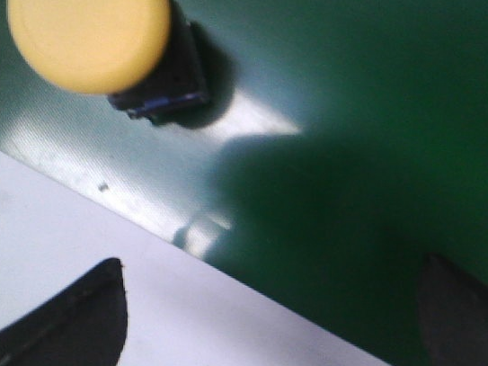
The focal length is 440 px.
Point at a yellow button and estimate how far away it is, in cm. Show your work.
Pixel: (89, 24)
Edge pixels: (10, 28), (169, 28)
Apparent size = 169 - 10 = 159 px
Actual size: about 3.8 cm
Distance from the camera = focal length * actual size / apparent size = 440 * 3.8 / 159 = 10.5 cm
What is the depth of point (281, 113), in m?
0.18
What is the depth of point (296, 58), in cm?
17.7
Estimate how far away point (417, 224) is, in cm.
17.9
